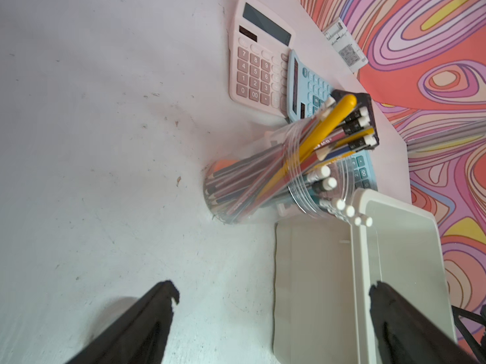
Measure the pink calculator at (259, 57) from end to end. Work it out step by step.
Physical span ≈ 14.7 cm
Opposite edges: (254, 108), (265, 5)
Apparent span = √((265 − 254)² + (108 − 5)²) = 104 px
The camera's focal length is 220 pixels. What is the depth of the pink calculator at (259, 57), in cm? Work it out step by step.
Distance from the camera = focal length × physical span ÷ apparent span = 220 × 14.7 ÷ 104 = 31.1 cm
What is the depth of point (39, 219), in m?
0.167
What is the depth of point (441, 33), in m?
0.555
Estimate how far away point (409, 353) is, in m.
0.071
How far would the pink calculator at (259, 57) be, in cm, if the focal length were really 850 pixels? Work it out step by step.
Distance from the camera = focal length × physical span ÷ apparent span = 850 × 14.7 ÷ 104 = 120.1 cm
